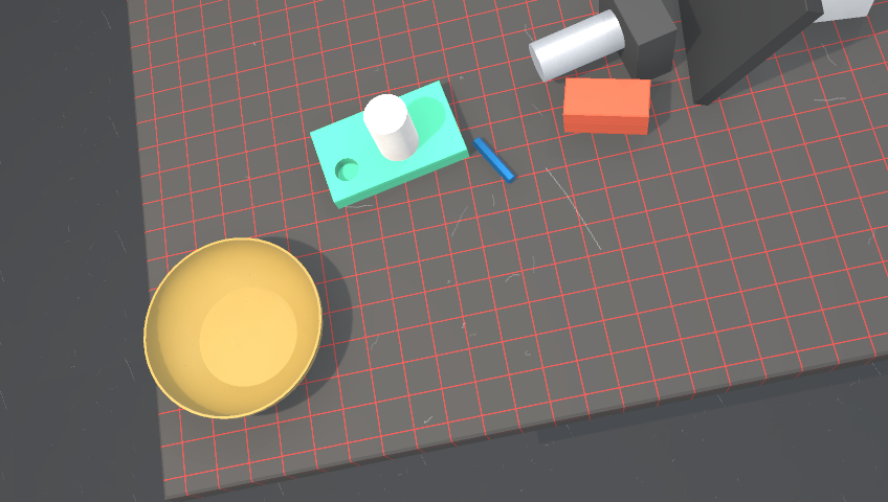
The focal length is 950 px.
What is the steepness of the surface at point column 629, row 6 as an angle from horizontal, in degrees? 0
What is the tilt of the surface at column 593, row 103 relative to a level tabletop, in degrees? 0
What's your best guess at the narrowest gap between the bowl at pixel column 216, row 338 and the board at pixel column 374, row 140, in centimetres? 5
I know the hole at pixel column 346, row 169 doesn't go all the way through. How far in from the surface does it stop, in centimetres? 1
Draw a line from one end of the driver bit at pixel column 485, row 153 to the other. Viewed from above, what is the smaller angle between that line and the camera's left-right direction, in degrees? 52
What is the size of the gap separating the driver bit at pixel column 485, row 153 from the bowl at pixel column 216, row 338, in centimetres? 15
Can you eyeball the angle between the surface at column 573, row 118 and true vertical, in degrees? 2
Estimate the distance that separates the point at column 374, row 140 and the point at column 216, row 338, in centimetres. 18
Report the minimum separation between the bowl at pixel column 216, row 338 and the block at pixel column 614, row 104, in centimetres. 21
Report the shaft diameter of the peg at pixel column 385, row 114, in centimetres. 3
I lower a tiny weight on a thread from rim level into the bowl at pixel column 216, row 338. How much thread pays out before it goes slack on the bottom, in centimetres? 3
